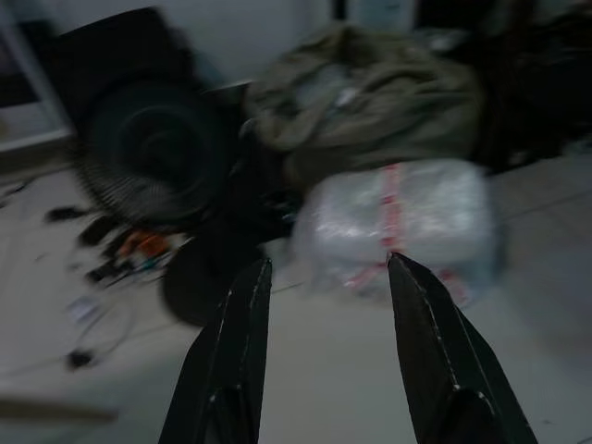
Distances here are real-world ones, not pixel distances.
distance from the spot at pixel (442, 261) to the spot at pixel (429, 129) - 33.5 centimetres
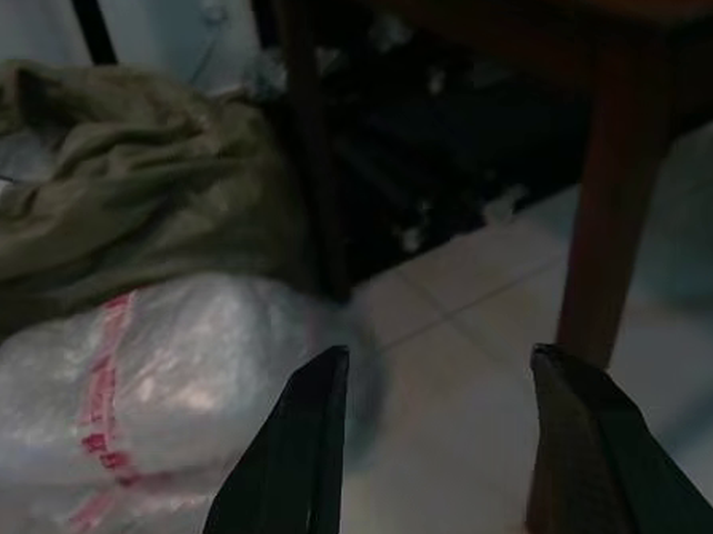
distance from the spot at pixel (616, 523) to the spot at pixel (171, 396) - 76.8 centimetres
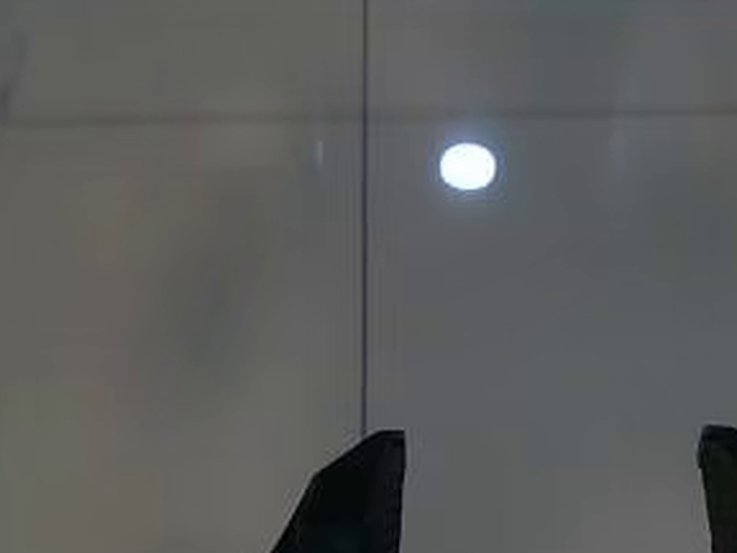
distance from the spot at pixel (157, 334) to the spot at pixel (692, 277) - 47.6 centimetres
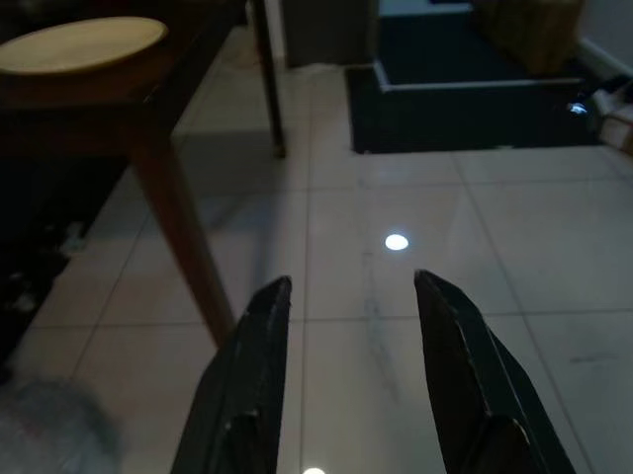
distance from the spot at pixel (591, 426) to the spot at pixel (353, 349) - 50.5 centimetres
